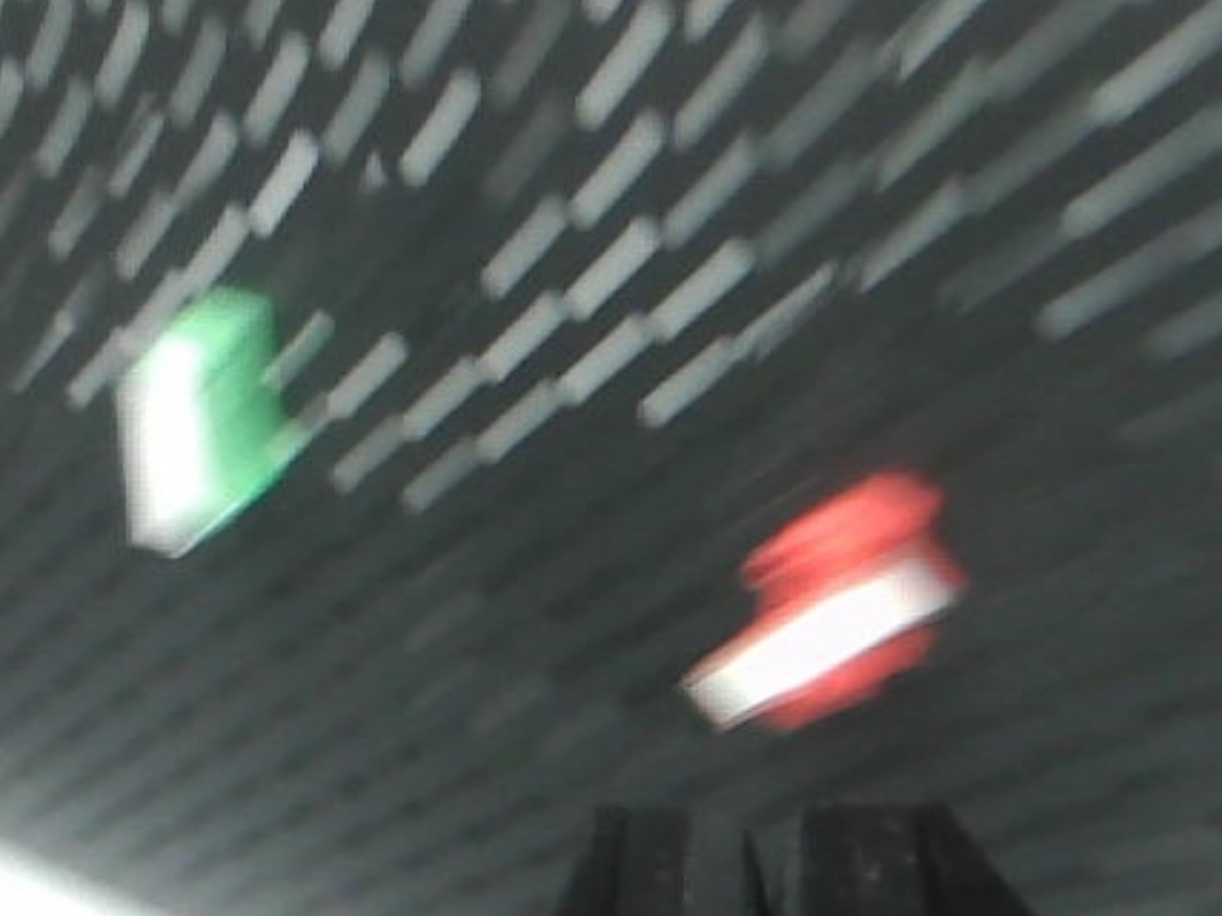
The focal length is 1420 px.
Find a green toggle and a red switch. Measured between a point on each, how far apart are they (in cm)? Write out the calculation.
Green toggle: pixel (204, 416), depth ~ 28.0 cm
Red switch: pixel (837, 605), depth ~ 25.6 cm
Difference across the image ~ 12.7 cm
Depth difference = 28.0 - 25.6 = 2.4 cm
Distance = sqrt(difference across the image**2 + depth difference**2) = sqrt(12.7**2 + 2.4**2) = 12.9 cm
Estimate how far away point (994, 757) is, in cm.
25.9
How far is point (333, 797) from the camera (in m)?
0.320
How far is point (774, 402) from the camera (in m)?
0.243
